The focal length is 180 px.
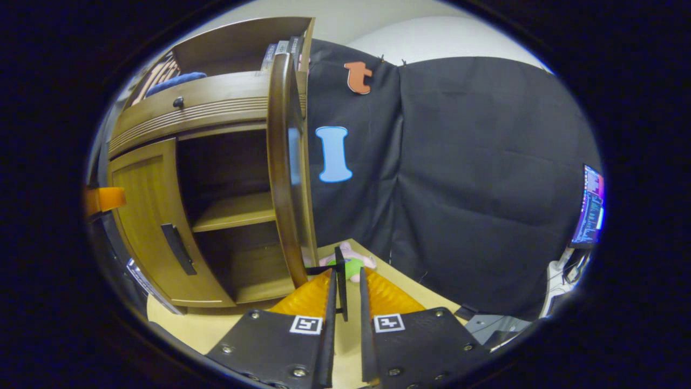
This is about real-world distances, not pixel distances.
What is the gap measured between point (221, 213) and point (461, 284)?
3.728 ft

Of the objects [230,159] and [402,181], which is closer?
[230,159]

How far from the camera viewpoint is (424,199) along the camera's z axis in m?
0.88

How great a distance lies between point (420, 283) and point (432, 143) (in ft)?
3.17

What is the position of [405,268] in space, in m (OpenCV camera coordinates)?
(0.407, 0.550, 1.061)

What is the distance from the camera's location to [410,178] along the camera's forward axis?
945 millimetres

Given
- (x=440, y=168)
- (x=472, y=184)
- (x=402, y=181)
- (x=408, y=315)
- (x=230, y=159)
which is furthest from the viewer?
(x=402, y=181)

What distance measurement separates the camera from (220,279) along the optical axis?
0.35 metres

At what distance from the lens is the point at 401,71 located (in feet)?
2.78

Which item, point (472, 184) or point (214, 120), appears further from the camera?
point (472, 184)

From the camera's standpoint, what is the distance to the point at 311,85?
68.1 centimetres

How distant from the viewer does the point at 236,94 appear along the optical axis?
23.2 cm

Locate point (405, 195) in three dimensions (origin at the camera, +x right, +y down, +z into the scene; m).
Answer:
(0.349, -0.022, 0.985)

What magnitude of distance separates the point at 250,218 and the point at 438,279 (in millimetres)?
1024

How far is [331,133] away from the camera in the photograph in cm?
75.9

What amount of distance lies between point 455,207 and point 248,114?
0.90m

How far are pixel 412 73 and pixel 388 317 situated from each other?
51.02 inches

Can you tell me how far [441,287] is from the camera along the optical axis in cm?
80.1

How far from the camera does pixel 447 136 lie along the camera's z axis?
718mm

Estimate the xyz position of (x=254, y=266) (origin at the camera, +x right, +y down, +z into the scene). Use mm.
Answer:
(-336, 280, 527)

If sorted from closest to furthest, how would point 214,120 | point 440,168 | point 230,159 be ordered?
1. point 214,120
2. point 230,159
3. point 440,168

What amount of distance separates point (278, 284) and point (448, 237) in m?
0.81

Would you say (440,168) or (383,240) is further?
(383,240)
